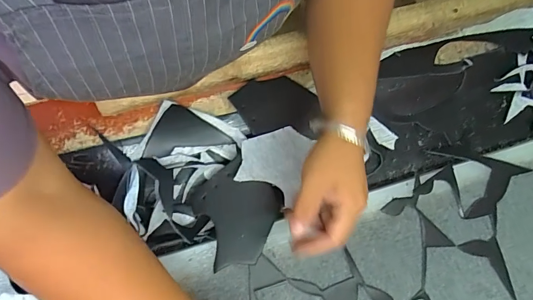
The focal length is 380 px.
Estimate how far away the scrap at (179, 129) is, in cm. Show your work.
Edge pixels: (125, 148), (247, 139)
True size ≈ 15.0 cm
Size in pixels = √((247 - 125)² + (148 - 139)²) = 122 px
Depth = focal length × true size / size in pixels = 380 × 15.0 / 122 = 46.7 cm
